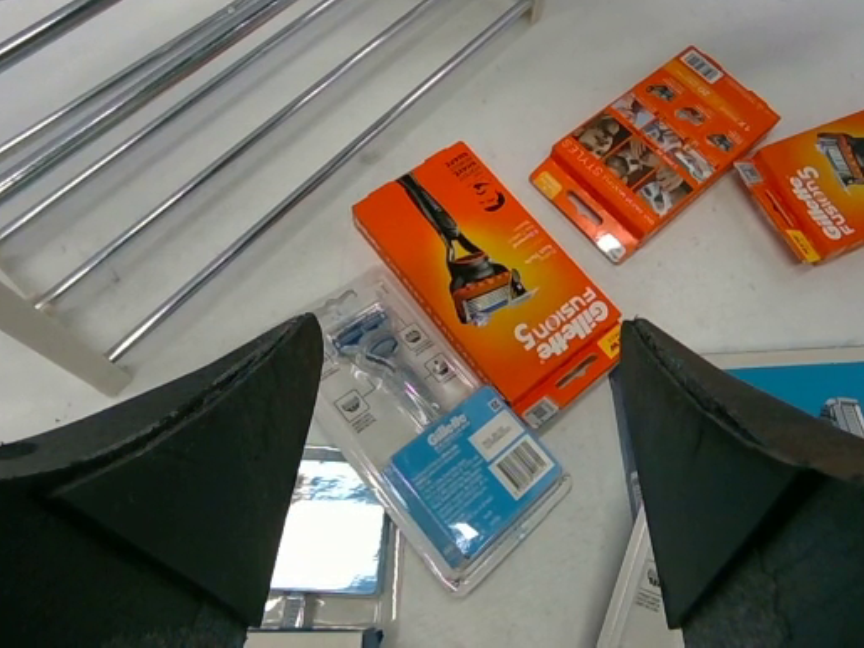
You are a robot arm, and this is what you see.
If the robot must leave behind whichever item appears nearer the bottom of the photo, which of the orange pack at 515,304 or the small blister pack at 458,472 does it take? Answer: The orange pack.
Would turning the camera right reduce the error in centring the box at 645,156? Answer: Yes.
